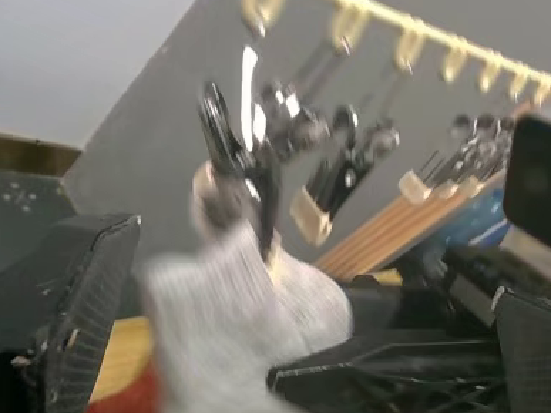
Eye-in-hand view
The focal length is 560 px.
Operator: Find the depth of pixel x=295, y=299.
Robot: approximately 0.140m
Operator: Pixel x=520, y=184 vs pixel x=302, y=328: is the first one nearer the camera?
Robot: nope
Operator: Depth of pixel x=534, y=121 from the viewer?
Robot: approximately 0.151m
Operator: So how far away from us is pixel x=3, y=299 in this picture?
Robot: approximately 0.065m
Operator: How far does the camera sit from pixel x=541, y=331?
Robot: approximately 0.088m
